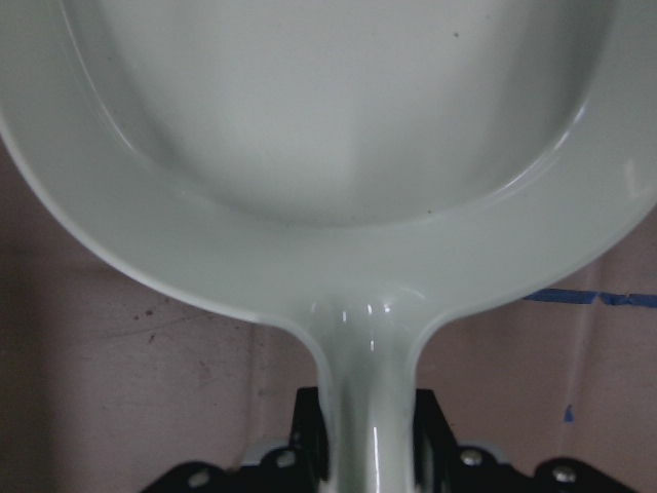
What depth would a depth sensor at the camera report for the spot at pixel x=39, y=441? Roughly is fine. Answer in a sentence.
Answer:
The camera is 37 centimeters from the spot at pixel x=39, y=441.
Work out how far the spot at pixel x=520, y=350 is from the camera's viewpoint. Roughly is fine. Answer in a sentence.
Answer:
It's 36 centimeters away.
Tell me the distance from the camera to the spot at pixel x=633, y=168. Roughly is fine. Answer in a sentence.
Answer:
That's 15 centimeters.
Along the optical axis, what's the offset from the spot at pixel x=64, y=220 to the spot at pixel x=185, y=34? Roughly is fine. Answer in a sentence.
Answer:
The spot at pixel x=185, y=34 sits 4 centimeters further back.
